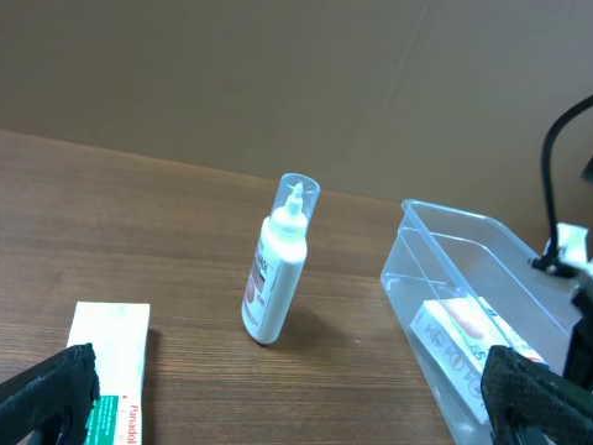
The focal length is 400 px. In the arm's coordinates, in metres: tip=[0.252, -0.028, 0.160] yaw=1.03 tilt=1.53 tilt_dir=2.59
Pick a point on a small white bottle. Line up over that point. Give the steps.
Small white bottle: at (282, 251)
Going straight down, the gripper lands: below the picture
Gap right in the picture: about 0.015 m
Gap up in the picture: about 0.176 m
Picture right, in the arm's axes = (cos(yaw), sin(yaw)) = (cos(1.03), sin(1.03)) = (0.515, 0.857)
Picture up, in the arm's axes = (-sin(yaw), cos(yaw)) = (-0.857, 0.515)
Move = gap right * picture right + gap up * picture up = 0.015 * (0.515, 0.857) + 0.176 * (-0.857, 0.515) = (-0.143, 0.103) m
Target = tip + move = (0.252, -0.028) + (-0.143, 0.103) = (0.109, 0.075) m
Distance to move = sqrt((-0.143)^2 + 0.103^2) = 0.176 m
Already lined up (within 0.02 m)? 0.176 >= 0.02, so no
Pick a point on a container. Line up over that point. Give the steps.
Container: at (462, 249)
Going straight down, the gripper lands: below the picture
Gap right in the picture: about 0.241 m
Gap up in the picture: about 0.331 m
Picture right, in the arm's axes = (cos(yaw), sin(yaw)) = (cos(1.03), sin(1.03)) = (0.515, 0.857)
Picture up, in the arm's axes = (-sin(yaw), cos(yaw)) = (-0.857, 0.515)
Move = gap right * picture right + gap up * picture up = 0.241 * (0.515, 0.857) + 0.331 * (-0.857, 0.515) = (-0.160, 0.377) m
Target = tip + move = (0.252, -0.028) + (-0.160, 0.377) = (0.092, 0.349) m
Distance to move = sqrt((-0.160)^2 + 0.377^2) = 0.410 m
Already lined up (within 0.02 m)? 0.410 >= 0.02, so no
